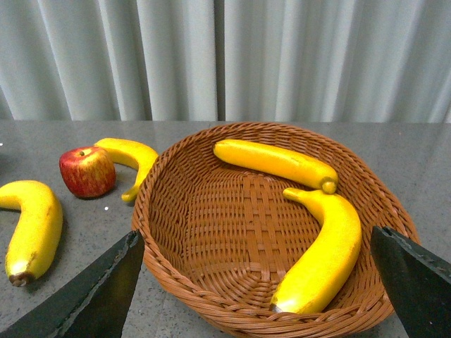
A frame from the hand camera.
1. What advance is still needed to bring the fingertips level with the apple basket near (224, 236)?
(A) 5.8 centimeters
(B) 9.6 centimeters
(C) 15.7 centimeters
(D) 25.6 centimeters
C
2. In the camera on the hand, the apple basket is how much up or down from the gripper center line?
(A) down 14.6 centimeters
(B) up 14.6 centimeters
A
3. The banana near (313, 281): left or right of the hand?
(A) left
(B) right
B
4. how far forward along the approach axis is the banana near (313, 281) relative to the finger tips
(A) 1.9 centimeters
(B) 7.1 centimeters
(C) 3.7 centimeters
B
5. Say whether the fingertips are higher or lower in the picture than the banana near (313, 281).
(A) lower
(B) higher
B
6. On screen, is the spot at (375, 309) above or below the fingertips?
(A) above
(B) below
B
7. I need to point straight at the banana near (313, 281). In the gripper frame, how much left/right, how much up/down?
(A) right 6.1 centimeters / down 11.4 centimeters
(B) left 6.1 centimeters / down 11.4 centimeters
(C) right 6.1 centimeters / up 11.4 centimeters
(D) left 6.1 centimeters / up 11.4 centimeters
A
